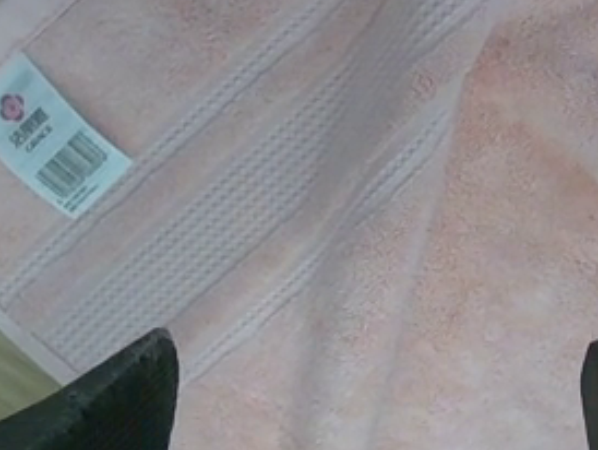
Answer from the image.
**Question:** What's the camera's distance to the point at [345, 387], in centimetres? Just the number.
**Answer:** 31.8

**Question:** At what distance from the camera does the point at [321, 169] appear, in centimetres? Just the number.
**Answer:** 29.9

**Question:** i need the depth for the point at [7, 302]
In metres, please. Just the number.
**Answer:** 0.310

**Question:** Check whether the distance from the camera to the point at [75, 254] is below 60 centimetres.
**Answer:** yes

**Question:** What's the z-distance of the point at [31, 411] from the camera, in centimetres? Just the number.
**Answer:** 11.2

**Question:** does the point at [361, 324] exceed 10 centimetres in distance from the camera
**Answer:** yes

